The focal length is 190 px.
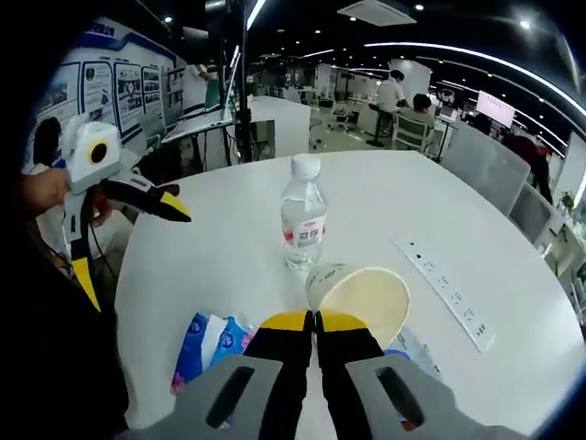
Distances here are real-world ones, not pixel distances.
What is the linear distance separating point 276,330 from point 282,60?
5.777 meters

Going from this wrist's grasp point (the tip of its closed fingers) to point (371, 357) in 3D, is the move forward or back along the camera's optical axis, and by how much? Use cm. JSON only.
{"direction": "back", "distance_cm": 6.7}

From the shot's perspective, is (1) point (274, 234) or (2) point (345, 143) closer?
(1) point (274, 234)

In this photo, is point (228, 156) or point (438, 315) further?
point (228, 156)

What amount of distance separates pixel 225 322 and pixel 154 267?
229mm

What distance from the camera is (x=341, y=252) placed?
0.344 m

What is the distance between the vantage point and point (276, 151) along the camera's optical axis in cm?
203.6

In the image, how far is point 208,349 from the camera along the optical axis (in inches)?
6.25

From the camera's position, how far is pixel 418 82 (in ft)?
10.357

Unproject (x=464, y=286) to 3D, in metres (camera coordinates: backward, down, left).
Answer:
(-0.280, 0.124, -0.310)

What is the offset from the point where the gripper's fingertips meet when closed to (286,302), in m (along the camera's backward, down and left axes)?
(-0.139, 0.058, 0.045)

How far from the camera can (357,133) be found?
3.830m

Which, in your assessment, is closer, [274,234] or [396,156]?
[274,234]

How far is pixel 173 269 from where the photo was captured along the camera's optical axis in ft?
0.938

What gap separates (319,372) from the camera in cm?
19.0

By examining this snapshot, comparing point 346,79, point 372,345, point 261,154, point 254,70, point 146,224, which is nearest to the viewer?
point 372,345

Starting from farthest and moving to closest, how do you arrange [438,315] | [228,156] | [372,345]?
[228,156]
[438,315]
[372,345]

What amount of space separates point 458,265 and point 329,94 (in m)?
5.589

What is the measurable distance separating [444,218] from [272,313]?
489 millimetres

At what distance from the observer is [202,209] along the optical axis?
417 millimetres

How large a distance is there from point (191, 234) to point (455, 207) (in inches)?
28.84

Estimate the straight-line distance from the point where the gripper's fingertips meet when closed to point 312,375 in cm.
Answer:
14.4

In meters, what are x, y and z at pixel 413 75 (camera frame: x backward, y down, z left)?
(-3.140, -3.583, -2.512)

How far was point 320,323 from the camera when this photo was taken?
93 millimetres

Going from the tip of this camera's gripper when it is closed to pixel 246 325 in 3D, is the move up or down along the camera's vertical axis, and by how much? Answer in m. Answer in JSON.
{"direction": "down", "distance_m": 0.076}

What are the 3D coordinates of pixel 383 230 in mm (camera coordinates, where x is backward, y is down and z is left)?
(-393, 14, -157)

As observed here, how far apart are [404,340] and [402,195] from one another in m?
0.409
